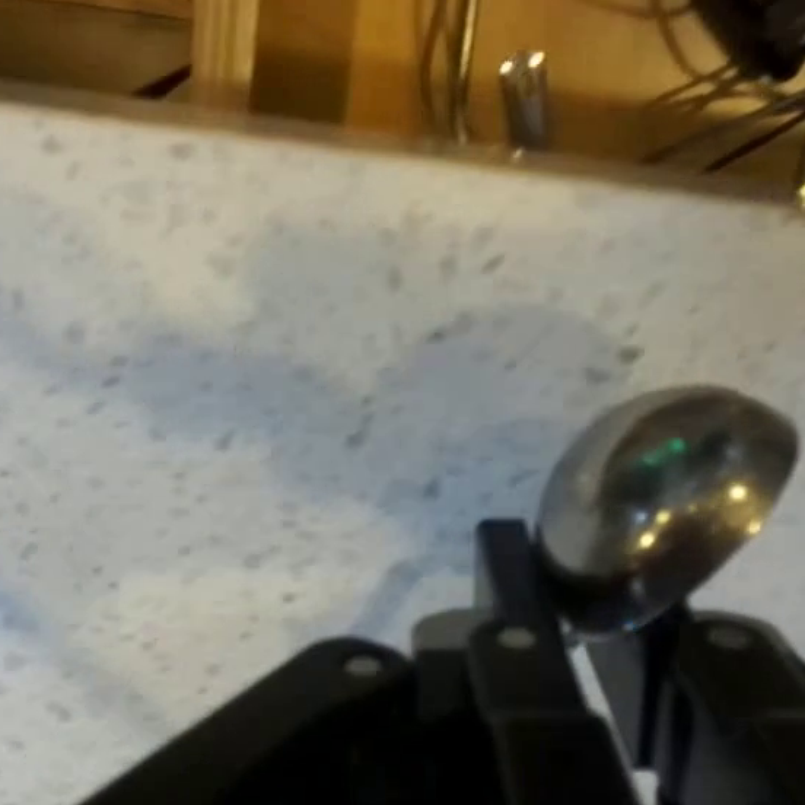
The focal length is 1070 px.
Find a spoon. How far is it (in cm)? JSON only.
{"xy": [667, 481], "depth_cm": 14.1}
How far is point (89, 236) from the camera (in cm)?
16.5
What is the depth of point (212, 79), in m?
0.218
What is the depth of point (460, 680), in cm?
12.7
